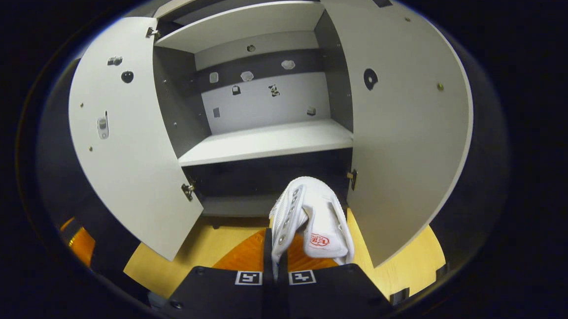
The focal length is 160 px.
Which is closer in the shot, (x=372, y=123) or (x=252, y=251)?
(x=252, y=251)

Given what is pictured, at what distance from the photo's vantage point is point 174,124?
1.232 ft

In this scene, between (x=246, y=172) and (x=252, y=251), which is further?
(x=246, y=172)

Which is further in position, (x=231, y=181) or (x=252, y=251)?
(x=231, y=181)

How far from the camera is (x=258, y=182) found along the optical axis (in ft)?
1.907

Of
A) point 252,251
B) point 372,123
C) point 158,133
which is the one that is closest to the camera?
point 252,251

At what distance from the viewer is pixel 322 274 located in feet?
0.200

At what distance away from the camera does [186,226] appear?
1.163 feet

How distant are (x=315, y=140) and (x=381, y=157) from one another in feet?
0.606

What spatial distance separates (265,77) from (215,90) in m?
0.211

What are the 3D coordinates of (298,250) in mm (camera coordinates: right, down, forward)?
(12, 74, 96)

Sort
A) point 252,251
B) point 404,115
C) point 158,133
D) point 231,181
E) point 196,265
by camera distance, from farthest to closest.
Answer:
point 231,181, point 196,265, point 158,133, point 404,115, point 252,251

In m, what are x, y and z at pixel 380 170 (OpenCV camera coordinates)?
(0.170, 0.021, 0.241)

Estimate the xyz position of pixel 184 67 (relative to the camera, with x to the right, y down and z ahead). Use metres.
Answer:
(-0.355, -0.384, 0.399)

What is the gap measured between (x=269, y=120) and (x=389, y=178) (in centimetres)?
50.1

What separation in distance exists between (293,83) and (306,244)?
58.5cm

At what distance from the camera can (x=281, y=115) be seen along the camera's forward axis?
1.958ft

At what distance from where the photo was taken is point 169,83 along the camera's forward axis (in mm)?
332

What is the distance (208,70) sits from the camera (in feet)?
1.607

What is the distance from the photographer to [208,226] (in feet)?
1.764

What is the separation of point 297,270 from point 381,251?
26.8 centimetres

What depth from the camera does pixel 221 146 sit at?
0.444 meters

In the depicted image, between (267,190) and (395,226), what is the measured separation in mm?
416
